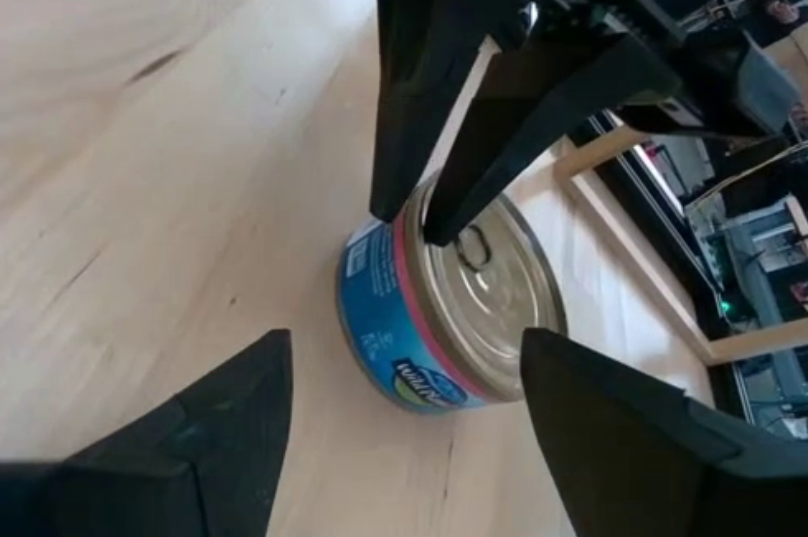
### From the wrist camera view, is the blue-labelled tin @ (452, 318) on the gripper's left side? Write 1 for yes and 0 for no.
0

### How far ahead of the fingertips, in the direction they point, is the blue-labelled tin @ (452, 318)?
The gripper's remaining advance to be level with the blue-labelled tin @ (452, 318) is 0.050 meters.

